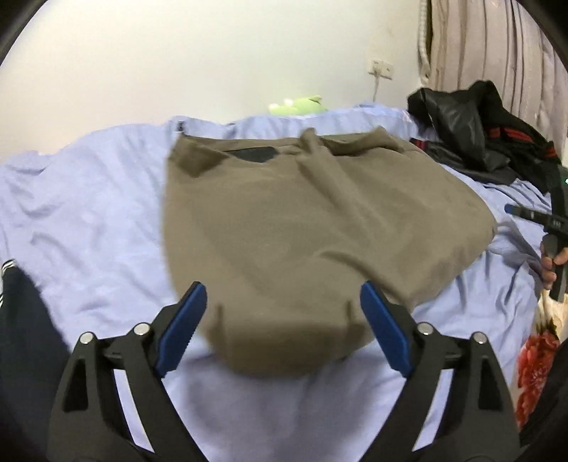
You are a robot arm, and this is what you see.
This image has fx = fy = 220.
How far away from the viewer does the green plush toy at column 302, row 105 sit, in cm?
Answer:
73.7
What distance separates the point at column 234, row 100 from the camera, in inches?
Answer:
29.1
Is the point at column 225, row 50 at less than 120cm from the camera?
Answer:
yes
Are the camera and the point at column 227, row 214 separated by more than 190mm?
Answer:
yes
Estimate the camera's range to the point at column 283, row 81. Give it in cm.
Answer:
75.2
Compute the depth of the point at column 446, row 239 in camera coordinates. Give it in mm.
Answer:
202
